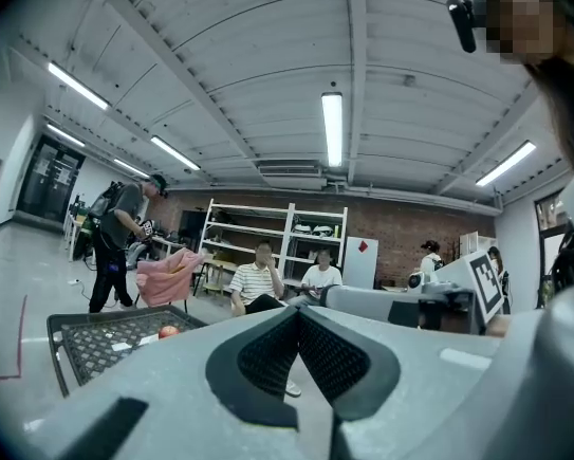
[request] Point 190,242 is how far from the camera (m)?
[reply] That's 3.942 m.
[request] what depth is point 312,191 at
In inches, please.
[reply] Estimated at 139.7 in.
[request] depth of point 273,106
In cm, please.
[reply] It's about 187.1 cm away.
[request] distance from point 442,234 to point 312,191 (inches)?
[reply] It's about 124.8 in.
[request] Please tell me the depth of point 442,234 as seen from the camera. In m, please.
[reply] It's 2.676 m away.
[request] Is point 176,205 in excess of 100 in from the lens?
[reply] yes
